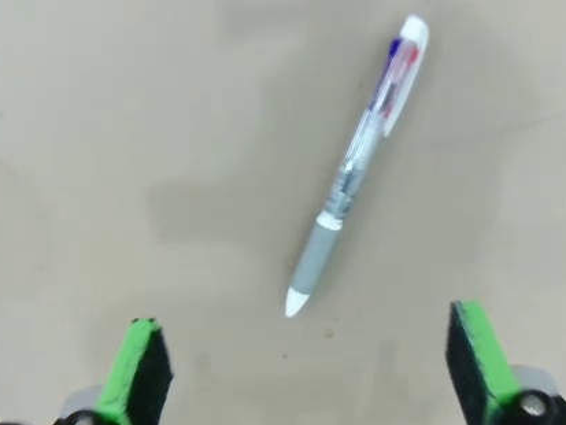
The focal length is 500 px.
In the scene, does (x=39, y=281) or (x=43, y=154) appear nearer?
(x=43, y=154)

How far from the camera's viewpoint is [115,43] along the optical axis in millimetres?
195

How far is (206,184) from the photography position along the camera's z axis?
0.707 feet

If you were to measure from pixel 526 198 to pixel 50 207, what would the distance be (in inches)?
8.89

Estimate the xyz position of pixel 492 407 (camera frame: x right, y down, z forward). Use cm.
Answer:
(4.4, 4.2, 9.3)

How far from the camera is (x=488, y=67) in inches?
7.54

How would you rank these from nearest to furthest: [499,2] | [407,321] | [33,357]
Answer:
[499,2] → [407,321] → [33,357]

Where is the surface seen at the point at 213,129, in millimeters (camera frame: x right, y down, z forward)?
(-30, -35, 207)

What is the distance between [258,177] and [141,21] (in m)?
0.083

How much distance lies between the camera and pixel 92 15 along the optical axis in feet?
0.625

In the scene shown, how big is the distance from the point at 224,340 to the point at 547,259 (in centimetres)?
16.8

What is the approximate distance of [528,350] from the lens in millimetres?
242

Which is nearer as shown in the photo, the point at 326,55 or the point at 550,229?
the point at 326,55

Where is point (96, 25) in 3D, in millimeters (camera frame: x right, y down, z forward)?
(-80, -79, 192)

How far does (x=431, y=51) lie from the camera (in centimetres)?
19.1

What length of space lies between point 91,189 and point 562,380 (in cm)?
27.8

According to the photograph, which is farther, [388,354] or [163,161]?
[388,354]

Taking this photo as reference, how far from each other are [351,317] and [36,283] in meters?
0.164

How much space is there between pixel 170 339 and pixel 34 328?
0.081 meters

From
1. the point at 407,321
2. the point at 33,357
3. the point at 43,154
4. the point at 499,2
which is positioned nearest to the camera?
the point at 499,2

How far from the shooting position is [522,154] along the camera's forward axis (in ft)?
0.669

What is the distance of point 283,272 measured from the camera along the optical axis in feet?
0.752

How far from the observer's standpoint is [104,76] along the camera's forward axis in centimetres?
20.0
